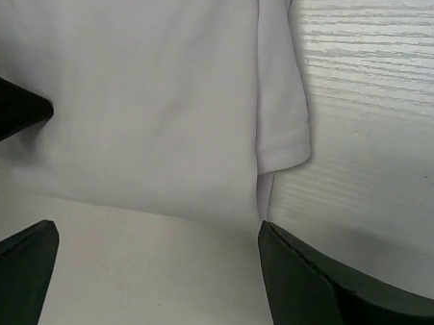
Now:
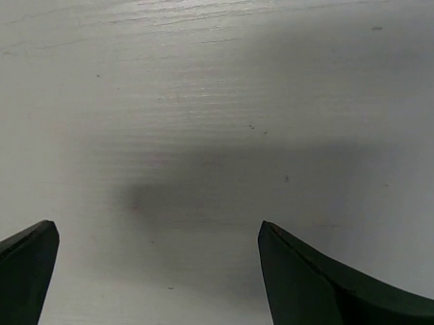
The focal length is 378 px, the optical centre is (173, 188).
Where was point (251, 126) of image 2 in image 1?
[424, 175]
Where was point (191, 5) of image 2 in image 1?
[406, 70]
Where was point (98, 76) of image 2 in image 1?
[307, 104]
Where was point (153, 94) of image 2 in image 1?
[347, 129]
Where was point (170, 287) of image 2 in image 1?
hidden
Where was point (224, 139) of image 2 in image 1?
[396, 180]
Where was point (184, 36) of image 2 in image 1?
[391, 91]
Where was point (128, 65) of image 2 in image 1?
[335, 102]
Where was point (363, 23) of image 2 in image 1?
out of view
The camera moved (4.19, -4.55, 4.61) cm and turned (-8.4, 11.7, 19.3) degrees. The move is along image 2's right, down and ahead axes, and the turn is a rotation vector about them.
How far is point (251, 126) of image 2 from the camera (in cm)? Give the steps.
Match in image 1: (424, 175)
Lens distortion: small
Corrected for the turn = (424, 175) rotated by (8.4, -11.7, -19.3) degrees = (306, 59)
Shift in y = 59 - 126 = -67 px
Pixels from centre = 59 - 188 = -129 px
Depth = (focal length * move down - pixels from centre * move ahead) / shift = (378 * (-4.55) - (-129) * 4.61) / (-67) = (-1719.9 - (-594.69)) / (-67) = -1125.21 / (-67) = 16.8 cm
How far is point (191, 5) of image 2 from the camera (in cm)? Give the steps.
Match in image 1: (406, 70)
Lens distortion: small
Corrected for the turn = (406, 70) rotated by (8.4, -11.7, -19.3) degrees = (265, -38)
Shift in x = 265 - 191 = 74 px
Pixels from centre = 265 - 173 = 92 px
Depth = (focal length * move right - pixels from centre * move ahead) / shift = (378 * 4.19 - 92 * 4.61) / 74 = (1583.82 - 424.12) / 74 = 1159.7 / 74 = 15.7 cm
